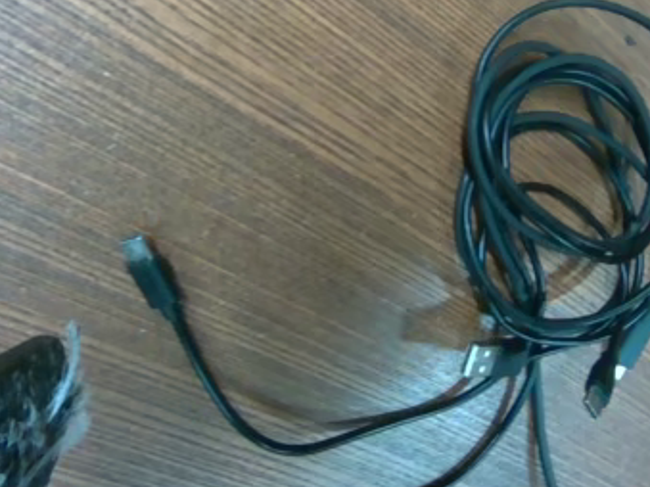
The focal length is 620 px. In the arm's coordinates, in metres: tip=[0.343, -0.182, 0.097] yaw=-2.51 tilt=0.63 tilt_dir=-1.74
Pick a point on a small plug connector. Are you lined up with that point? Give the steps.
Small plug connector: pixel (148, 263)
Where the gripper would land if lowered vertically: (209, 255)
Offset right in the picture ≈ -0.018 m
Offset up in the picture ≈ -0.001 m
Picture right, in the arm's axes = (cos(yaw), sin(yaw)) = (cos(-2.51), sin(-2.51)) = (-0.807, -0.590)
Picture up, in the arm's axes = (-sin(yaw), cos(yaw)) = (0.590, -0.807)
Move = offset right × picture right + offset up × picture up = -0.018 × (-0.807, -0.590) + (-0.001) × (0.590, -0.807) = (0.014, 0.011) m
New position = tip + move = (0.343, -0.182) + (0.014, 0.011) = (0.357, -0.171) m
Length of the move = √(0.014² + 0.011²) = 0.018 m
Lined up (within 0.02 m)? 0.018 < 0.02, so yes
